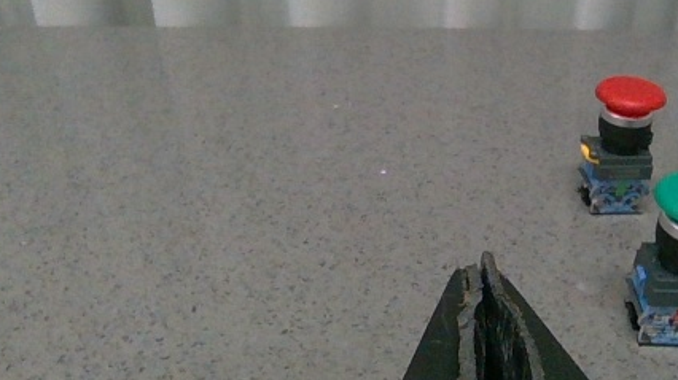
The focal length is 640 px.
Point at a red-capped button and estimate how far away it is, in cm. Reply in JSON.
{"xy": [629, 97], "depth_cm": 34.3}
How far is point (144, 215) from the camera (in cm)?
37.0
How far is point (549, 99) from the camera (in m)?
0.515
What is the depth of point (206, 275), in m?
0.325
